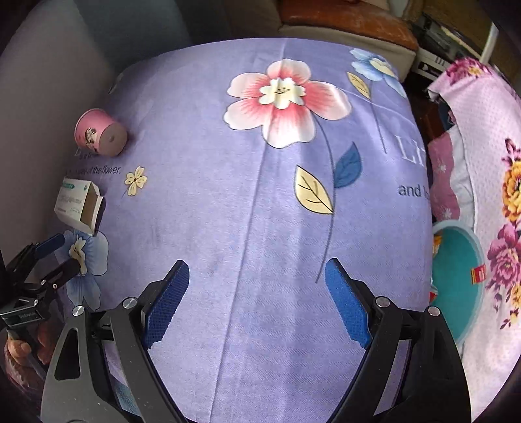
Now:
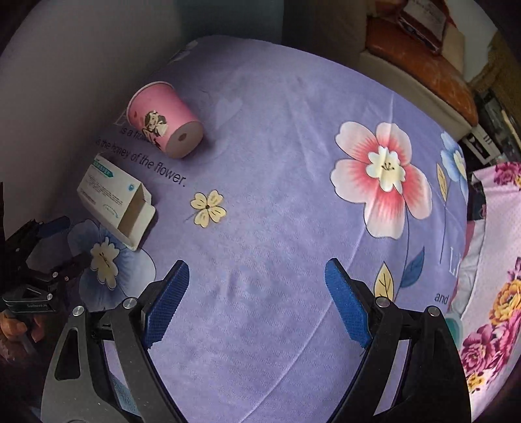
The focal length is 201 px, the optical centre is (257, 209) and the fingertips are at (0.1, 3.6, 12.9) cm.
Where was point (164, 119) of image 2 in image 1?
[95, 130]
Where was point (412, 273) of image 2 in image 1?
[347, 170]
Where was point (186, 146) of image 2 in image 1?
[117, 145]
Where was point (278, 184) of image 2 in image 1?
[181, 141]
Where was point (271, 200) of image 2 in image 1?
[177, 155]
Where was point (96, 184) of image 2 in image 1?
[65, 197]
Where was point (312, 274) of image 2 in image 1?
[221, 199]
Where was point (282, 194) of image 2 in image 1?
[185, 146]
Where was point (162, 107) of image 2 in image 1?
[94, 123]
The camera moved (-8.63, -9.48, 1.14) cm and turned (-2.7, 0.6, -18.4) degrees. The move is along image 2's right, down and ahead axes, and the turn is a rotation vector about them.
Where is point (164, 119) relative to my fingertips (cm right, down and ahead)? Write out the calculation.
In image 1: (95, 130)
Lens distortion: too large to triangulate
Estimated depth ≈ 17.5 cm
Right of the camera ≈ -9.5 cm
Down from the camera ≈ -9.2 cm
From the fingertips = (right, down, depth) − fingertips = (-9.5, -9.2, 17.5) − (0.1, 3.6, 12.9) = (-9.6, -12.8, 4.6) cm
Is that point where the fingertips would close? no
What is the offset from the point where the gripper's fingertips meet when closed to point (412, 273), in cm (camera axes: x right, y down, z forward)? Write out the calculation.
In image 1: (347, 170)
Lens distortion: too large to triangulate
Estimated depth ≈ 17.9 cm
Right of the camera ≈ 18.7 cm
Down from the camera ≈ 7.7 cm
From the fingertips = (right, down, depth) − fingertips = (18.7, 7.7, 17.9) − (0.1, 3.6, 12.9) = (18.6, 4.1, 5.0) cm
Is that point where the fingertips would close? no
